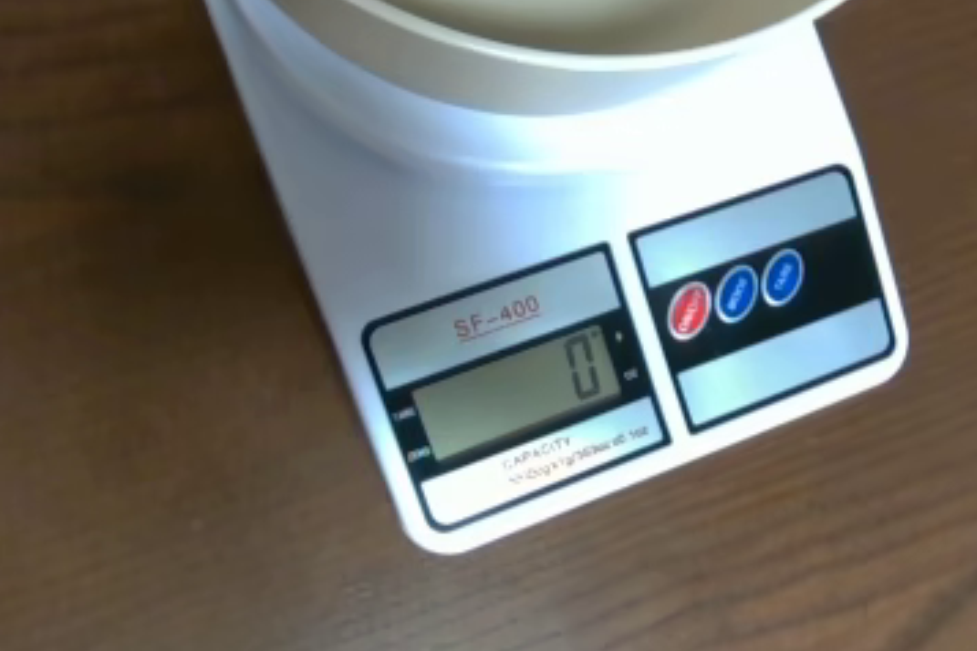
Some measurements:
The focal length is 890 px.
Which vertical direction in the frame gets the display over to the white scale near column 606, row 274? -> up
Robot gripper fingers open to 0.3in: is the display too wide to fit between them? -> yes
